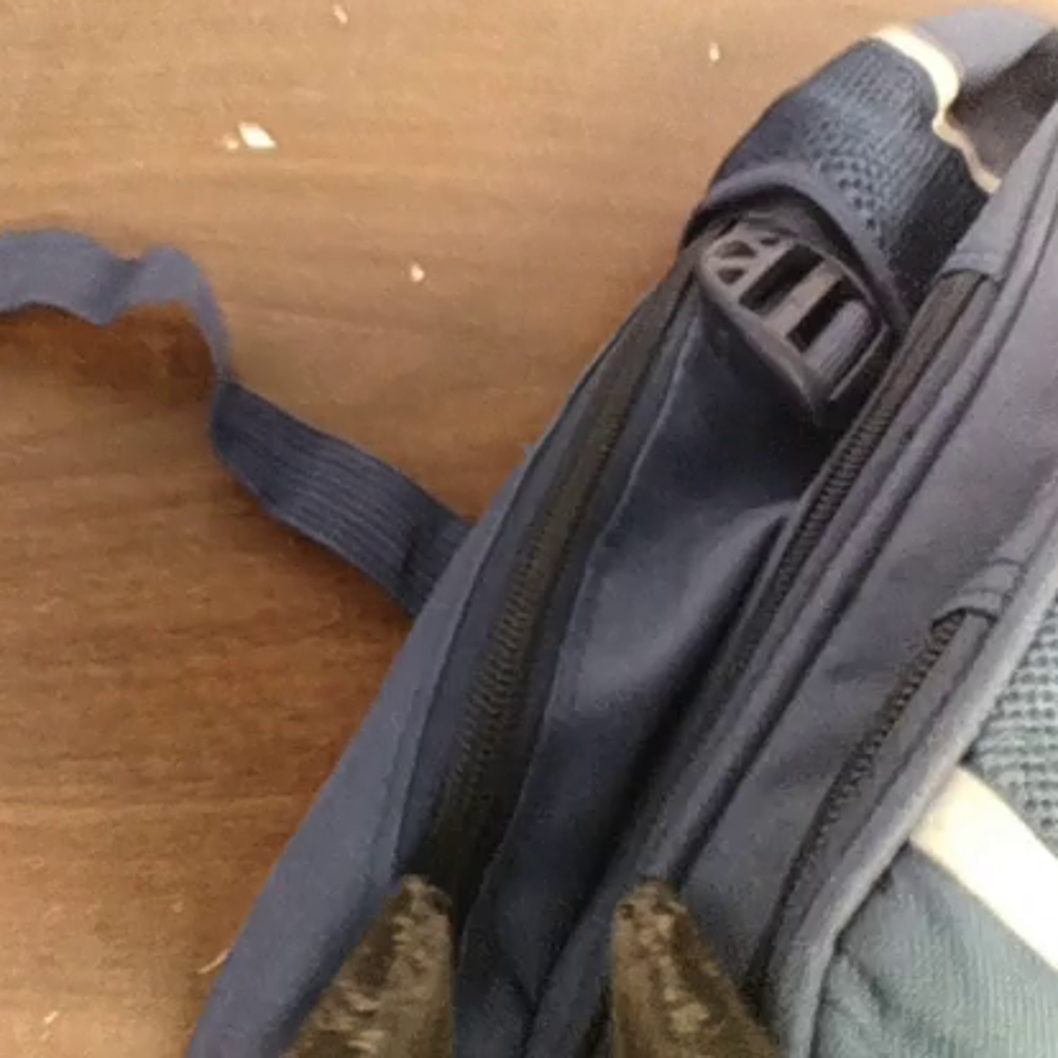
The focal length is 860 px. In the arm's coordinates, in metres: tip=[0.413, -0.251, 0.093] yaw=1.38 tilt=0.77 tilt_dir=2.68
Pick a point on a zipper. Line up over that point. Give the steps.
Zipper: pixel (499, 714)
Where the gripper would land: (533, 916)
Offset right in the picture ≈ -0.002 m
Offset up in the picture ≈ 0.025 m
Picture right, in the arm's axes = (cos(yaw), sin(yaw)) = (cos(1.38), sin(1.38)) = (0.190, 0.982)
Picture up, in the arm's axes = (-sin(yaw), cos(yaw)) = (-0.982, 0.190)
Move = offset right * picture right + offset up * picture up = -0.002 * (0.190, 0.982) + 0.025 * (-0.982, 0.190) = (-0.025, 0.003) m
New position = tip + move = (0.413, -0.251) + (-0.025, 0.003) = (0.388, -0.248) m
Distance to move = sqrt((-0.025)^2 + 0.003^2) = 0.025 m
Lined up before the move (within 0.02 m)? 0.025 >= 0.02, so no
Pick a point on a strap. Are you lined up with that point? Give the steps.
Strap: pixel (313, 481)
Where the gripper would land: (533, 916)
Offset right in the picture ≈ -0.029 m
Offset up in the picture ≈ 0.073 m
Picture right, in the arm's axes = (cos(yaw), sin(yaw)) = (cos(1.38), sin(1.38)) = (0.190, 0.982)
Picture up, in the arm's axes = (-sin(yaw), cos(yaw)) = (-0.982, 0.190)
Move = offset right * picture right + offset up * picture up = -0.029 * (0.190, 0.982) + 0.073 * (-0.982, 0.190) = (-0.077, -0.015) m
New position = tip + move = (0.413, -0.251) + (-0.077, -0.015) = (0.336, -0.266) m
Distance to move = sqrt((-0.077)^2 + (-0.015)^2) = 0.078 m
Lined up (within 0.02 m)? 0.078 >= 0.02, so no
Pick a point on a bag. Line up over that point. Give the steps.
Bag: pixel (1005, 816)
Where the gripper would land: (533, 916)
Offset right in the picture ≈ 0.039 m
Offset up in the picture ≈ 0.012 m
Picture right, in the arm's axes = (cos(yaw), sin(yaw)) = (cos(1.38), sin(1.38)) = (0.190, 0.982)
Picture up, in the arm's axes = (-sin(yaw), cos(yaw)) = (-0.982, 0.190)
Move = offset right * picture right + offset up * picture up = 0.039 * (0.190, 0.982) + 0.012 * (-0.982, 0.190) = (-0.004, 0.041) m
New position = tip + move = (0.413, -0.251) + (-0.004, 0.041) = (0.409, -0.210) m
Distance to move = sqrt((-0.004)^2 + 0.041^2) = 0.041 m
Lined up before the move (within 0.02 m)? 0.041 >= 0.02, so no
